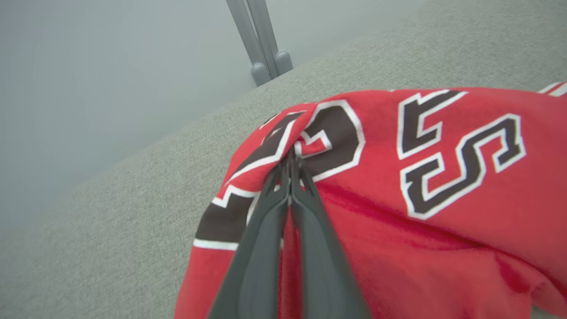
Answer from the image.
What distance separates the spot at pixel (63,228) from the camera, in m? 0.203
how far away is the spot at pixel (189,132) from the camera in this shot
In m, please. 0.246
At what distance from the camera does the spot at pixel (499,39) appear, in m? 0.210
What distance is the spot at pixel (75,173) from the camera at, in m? 0.511
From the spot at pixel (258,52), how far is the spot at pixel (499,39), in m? 0.434
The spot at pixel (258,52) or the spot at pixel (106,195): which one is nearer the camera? spot at pixel (106,195)
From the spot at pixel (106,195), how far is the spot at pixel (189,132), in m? 0.104
